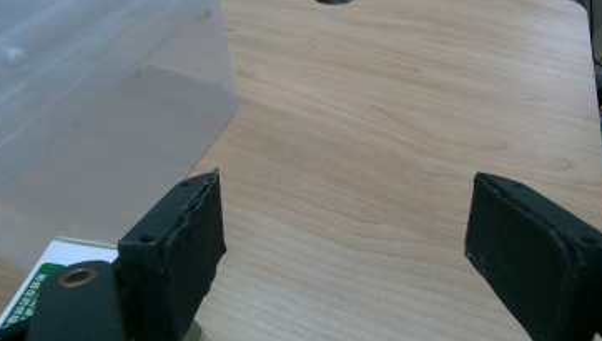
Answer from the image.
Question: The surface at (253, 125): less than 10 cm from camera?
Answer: no

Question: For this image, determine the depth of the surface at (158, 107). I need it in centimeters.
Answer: About 19.5 cm from the camera.

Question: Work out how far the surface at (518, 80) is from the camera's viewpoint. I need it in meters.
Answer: Around 0.289 m.

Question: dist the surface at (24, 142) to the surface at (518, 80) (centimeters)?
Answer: I'd say 32.4 cm.

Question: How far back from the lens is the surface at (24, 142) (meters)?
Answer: Close to 0.129 m.

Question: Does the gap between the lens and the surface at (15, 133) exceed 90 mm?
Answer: yes

